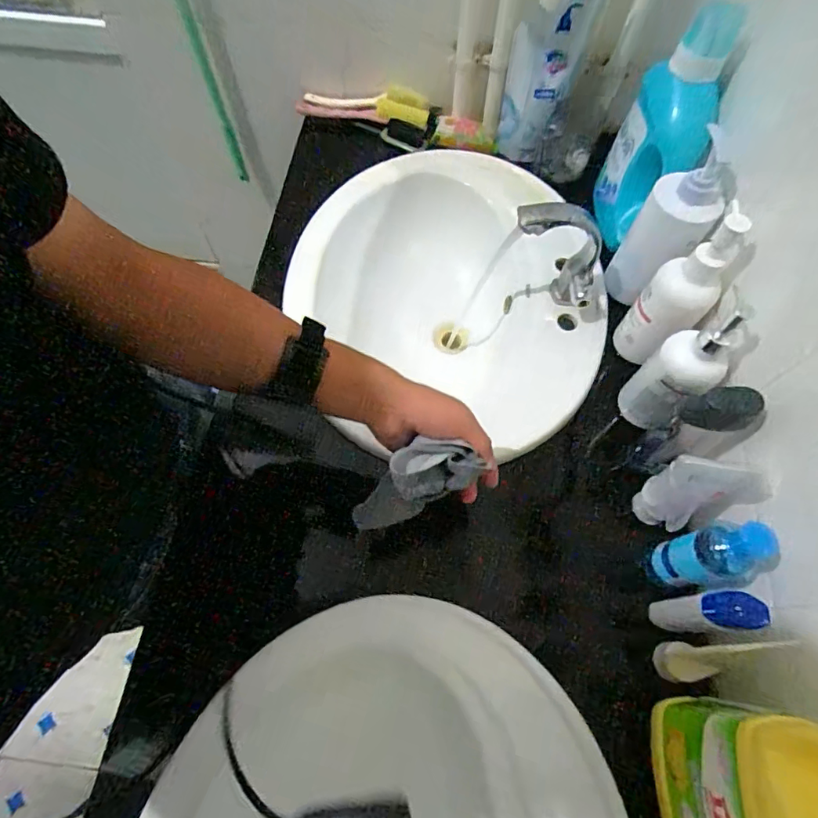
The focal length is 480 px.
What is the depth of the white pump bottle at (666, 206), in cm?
62.2
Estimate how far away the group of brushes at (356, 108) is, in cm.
87.0
